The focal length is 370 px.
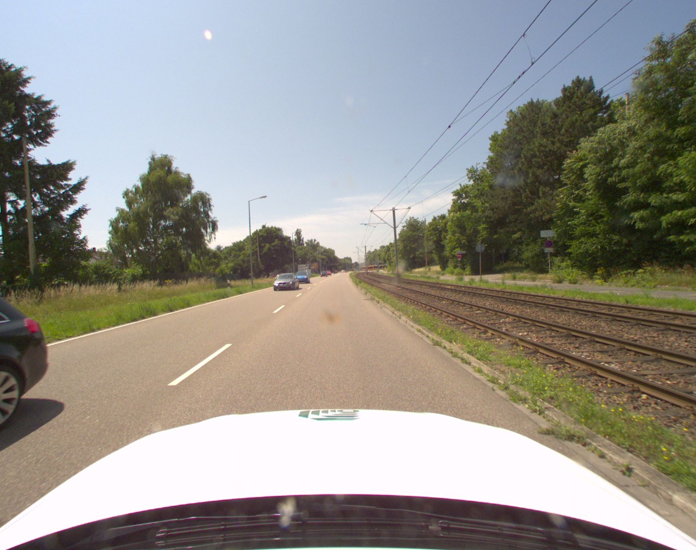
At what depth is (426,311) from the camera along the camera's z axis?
40.4ft

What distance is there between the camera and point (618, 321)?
30.8 ft

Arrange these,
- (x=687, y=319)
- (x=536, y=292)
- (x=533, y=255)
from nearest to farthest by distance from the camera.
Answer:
(x=687, y=319)
(x=536, y=292)
(x=533, y=255)

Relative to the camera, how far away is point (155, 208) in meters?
37.5

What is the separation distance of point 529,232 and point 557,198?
728cm

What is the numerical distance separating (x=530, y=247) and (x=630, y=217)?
11.6 m

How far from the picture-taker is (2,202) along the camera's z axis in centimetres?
2435

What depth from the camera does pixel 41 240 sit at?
22.6 metres

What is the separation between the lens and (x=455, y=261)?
184 ft

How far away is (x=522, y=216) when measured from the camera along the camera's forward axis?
33353 mm

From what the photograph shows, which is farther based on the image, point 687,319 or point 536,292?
point 536,292

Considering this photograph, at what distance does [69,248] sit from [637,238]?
3624 centimetres

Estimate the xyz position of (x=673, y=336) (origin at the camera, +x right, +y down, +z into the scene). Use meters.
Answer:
(5.96, 1.12, 7.30)

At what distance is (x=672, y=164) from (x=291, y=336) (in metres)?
19.1

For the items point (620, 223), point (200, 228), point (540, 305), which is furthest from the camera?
point (200, 228)

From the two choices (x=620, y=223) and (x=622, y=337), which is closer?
(x=622, y=337)

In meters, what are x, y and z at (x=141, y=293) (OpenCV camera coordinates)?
(-12.53, 1.13, 21.64)

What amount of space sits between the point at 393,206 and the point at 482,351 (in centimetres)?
3136

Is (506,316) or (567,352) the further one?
(506,316)

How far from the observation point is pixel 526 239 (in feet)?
111

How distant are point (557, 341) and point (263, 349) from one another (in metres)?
5.74

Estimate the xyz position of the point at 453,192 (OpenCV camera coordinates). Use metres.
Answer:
(11.31, -8.88, 41.29)

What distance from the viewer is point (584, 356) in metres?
5.75
